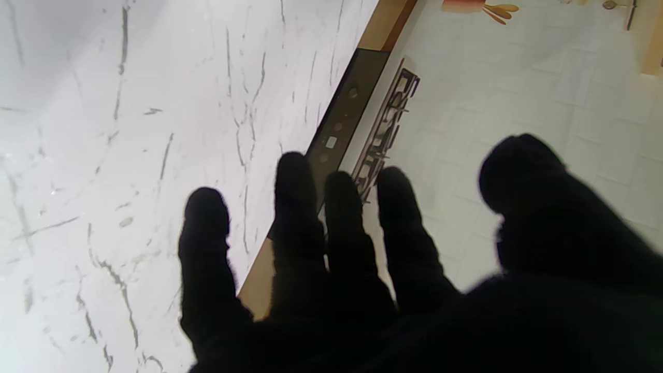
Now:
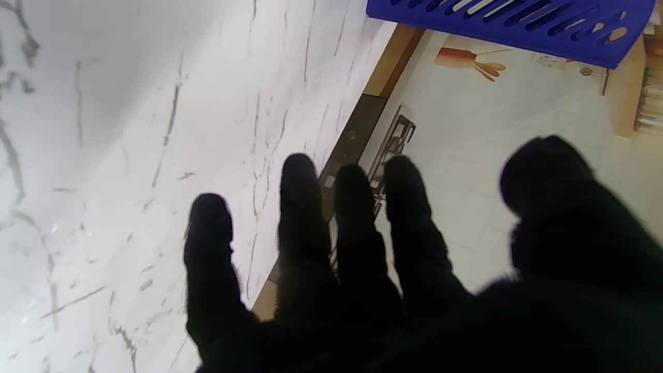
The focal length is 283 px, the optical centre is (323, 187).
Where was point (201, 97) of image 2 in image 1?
[156, 26]
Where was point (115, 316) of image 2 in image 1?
[97, 249]
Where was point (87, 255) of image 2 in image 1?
[52, 182]
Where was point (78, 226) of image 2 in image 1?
[37, 151]
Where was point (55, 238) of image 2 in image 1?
[11, 159]
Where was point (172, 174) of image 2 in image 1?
[135, 108]
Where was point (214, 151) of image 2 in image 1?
[183, 89]
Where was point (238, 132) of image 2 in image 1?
[208, 72]
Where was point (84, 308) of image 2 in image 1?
[59, 236]
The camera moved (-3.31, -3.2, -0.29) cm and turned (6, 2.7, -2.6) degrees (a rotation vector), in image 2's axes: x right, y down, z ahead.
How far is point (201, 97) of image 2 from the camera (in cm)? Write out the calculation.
In image 1: (156, 26)
Lens distortion: small
Without the rotation = (156, 26) rotated by (-6, -2.7, 2.6) degrees = (154, 52)
Shift in x = 154 - 201 = -47 px
Pixels from centre = 154 - 323 = -169 px
Depth = (focal length × move right - pixels from centre × move ahead) / shift = (283 × (-3.31) - (-169) × (-0.29)) / (-47) = (-936.73 - 49.01) / (-47) = -985.74 / (-47) = 21.0 cm
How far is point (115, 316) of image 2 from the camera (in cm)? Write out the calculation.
In image 1: (97, 249)
Lens distortion: small
Without the rotation = (97, 249) rotated by (-6, -2.7, 2.6) degrees = (64, 273)
Shift in x = 64 - 115 = -51 px
Pixels from centre = 64 - 323 = -259 px
Depth = (focal length × move right - pixels from centre × move ahead) / shift = (283 × (-3.31) - (-259) × (-0.29)) / (-51) = (-936.73 - 75.11) / (-51) = -1011.84 / (-51) = 19.8 cm
